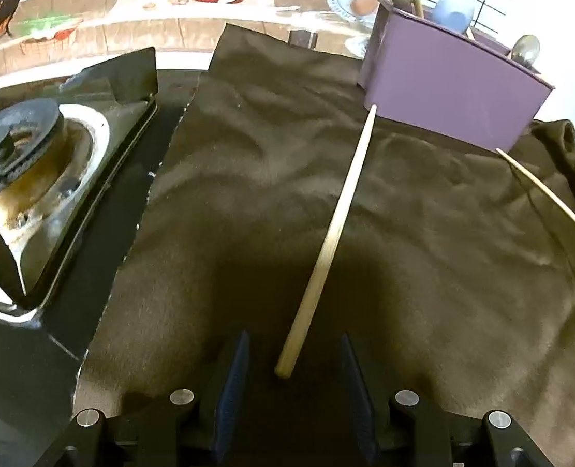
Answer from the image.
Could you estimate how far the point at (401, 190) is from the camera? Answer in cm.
20.3
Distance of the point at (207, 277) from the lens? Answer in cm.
13.7
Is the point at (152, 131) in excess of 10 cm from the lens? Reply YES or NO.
YES
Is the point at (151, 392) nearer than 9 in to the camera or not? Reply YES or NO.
YES
